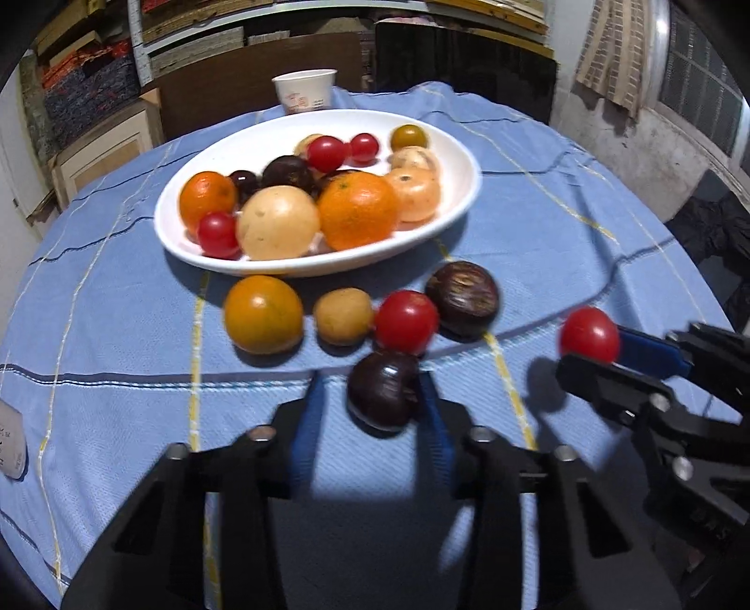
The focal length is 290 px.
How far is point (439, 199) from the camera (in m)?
0.168
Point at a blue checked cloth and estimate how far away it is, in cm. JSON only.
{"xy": [123, 327], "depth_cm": 14.2}
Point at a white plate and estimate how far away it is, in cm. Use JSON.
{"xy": [253, 147], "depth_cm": 25.0}
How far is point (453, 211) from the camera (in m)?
0.146
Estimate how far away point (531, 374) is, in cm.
13.1
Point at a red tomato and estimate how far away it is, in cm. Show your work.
Location: (407, 318)
Opposite edges: (375, 314), (437, 328)
Apparent size = sqrt((437 - 375)^2 + (328 - 314)^2) = 64 px
Real size: about 2.7 cm
Distance from the camera = focal length * real size / apparent size = 290 * 2.7 / 64 = 12.2 cm
